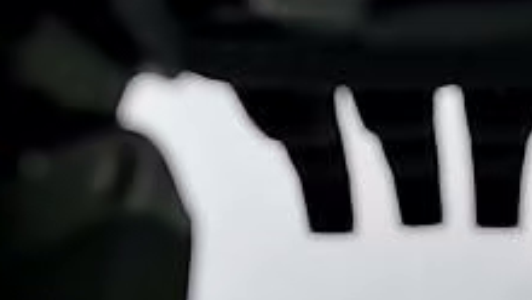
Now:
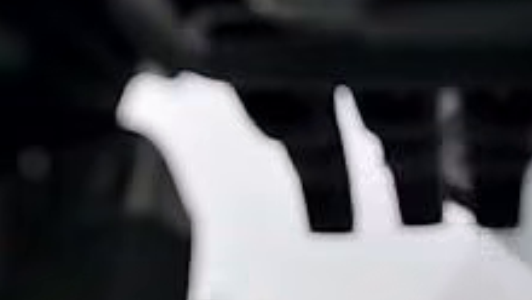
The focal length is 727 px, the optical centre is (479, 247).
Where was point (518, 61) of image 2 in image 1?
on the gripper
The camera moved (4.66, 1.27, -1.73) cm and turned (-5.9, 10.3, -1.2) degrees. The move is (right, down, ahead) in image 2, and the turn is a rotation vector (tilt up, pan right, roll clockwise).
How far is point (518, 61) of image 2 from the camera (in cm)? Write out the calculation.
Match in image 1: it moves with the camera, so can't triangulate
Depth ~ 6.2 cm
